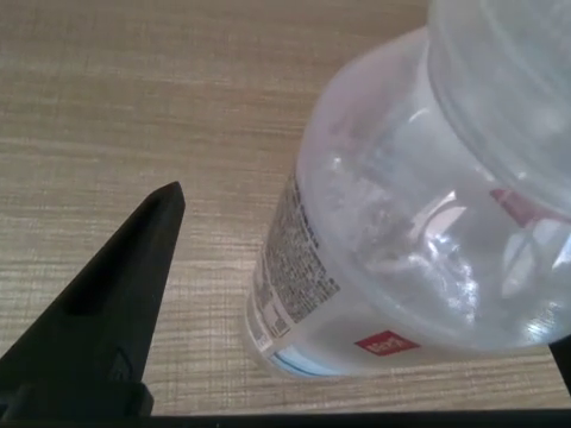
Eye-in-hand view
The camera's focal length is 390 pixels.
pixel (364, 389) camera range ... 7.2 inches
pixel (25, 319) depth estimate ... 6.7 inches
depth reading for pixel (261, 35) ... 10.6 inches
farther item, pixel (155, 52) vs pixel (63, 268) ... pixel (155, 52)
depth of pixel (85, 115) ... 8.5 inches
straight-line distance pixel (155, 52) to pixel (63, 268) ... 5.6 inches
